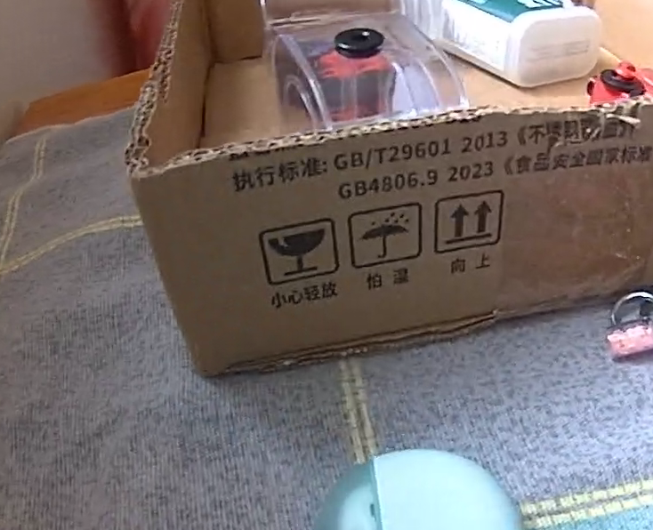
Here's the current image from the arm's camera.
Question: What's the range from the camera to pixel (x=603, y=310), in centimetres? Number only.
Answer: 21.9

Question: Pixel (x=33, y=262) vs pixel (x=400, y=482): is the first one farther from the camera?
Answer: yes

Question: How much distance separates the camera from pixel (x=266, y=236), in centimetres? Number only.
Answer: 17.8

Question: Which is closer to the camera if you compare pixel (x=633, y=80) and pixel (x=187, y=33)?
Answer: pixel (x=633, y=80)

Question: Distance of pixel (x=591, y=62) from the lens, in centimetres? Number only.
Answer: 33.5

